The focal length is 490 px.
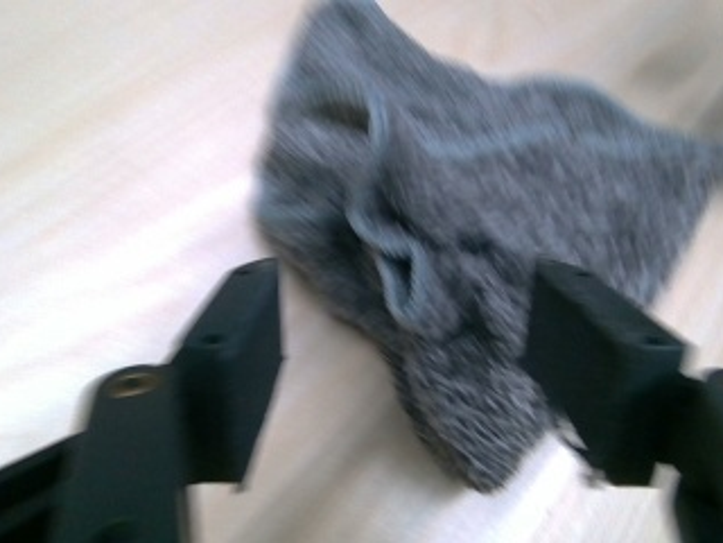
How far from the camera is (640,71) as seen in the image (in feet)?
0.944

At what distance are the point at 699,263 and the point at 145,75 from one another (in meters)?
0.260

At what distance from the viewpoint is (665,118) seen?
269 mm

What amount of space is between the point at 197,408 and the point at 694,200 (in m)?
0.238

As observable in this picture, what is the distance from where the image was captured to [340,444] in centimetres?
15.4

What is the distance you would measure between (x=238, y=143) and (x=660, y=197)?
7.43 inches

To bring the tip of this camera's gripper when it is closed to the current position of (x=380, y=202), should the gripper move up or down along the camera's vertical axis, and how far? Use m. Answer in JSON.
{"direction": "up", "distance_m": 0.031}

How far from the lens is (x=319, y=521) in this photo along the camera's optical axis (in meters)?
0.143

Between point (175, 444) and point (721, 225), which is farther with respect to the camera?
point (721, 225)

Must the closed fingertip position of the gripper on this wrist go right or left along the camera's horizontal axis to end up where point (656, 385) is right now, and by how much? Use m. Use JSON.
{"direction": "right", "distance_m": 0.033}

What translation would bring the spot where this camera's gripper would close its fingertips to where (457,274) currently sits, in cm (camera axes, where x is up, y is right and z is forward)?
(0.6, 2.2, 5.3)

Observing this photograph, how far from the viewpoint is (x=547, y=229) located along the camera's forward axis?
20.2 centimetres

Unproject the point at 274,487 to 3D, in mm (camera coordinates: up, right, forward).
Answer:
(-64, -26, 145)

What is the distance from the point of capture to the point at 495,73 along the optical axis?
0.259 meters

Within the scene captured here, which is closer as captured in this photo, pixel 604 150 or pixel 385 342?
pixel 385 342

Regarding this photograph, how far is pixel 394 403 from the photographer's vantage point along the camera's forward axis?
0.164 metres

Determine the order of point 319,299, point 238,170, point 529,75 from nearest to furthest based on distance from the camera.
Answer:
point 319,299 < point 238,170 < point 529,75

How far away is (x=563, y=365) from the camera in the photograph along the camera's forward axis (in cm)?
8.7

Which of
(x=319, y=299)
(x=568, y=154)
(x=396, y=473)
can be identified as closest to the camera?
(x=396, y=473)

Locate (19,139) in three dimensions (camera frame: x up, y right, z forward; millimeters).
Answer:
(50, -130, 185)

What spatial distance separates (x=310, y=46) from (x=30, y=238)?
5.63 inches

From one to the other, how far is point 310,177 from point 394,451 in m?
0.102

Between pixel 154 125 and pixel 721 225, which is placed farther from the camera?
pixel 721 225

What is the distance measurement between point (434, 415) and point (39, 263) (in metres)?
0.138

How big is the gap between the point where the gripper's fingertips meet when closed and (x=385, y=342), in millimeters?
56

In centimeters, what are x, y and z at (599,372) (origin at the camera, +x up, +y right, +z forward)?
(-1.6, 3.7, 7.7)

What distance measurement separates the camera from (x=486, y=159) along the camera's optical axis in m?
0.214
